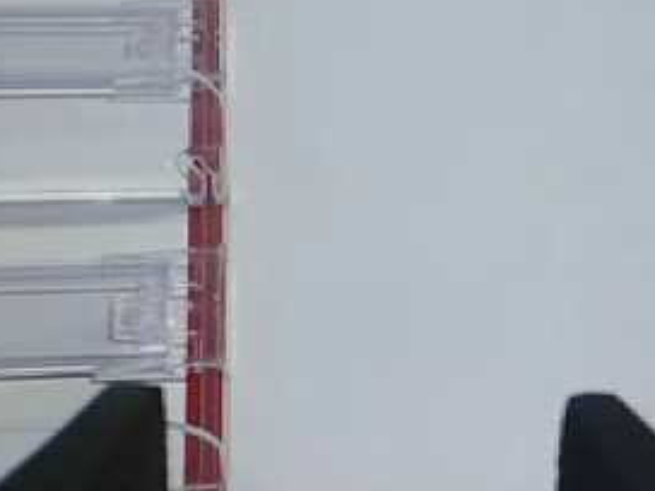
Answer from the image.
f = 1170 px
**Question:** How far back from the lens is the surface at (x=400, y=46)?
**Answer:** Approx. 40.7 cm

**Question:** Is the camera closer to the surface at (x=136, y=92) than to the surface at (x=588, y=475)? (Y/N)
**Answer:** N

**Question:** Find the distance between the surface at (x=514, y=304) and the camera.
**Answer:** Approx. 34.6 cm

**Question:** Distance of the surface at (x=441, y=268) from the lens?
**Answer:** Approx. 35.3 cm

**Question:** Can you tell how far the surface at (x=429, y=66) is from the camera?
**Answer:** Approx. 40.2 cm

**Question:** distance camera the surface at (x=152, y=309)
**Answer:** Approx. 34.0 cm

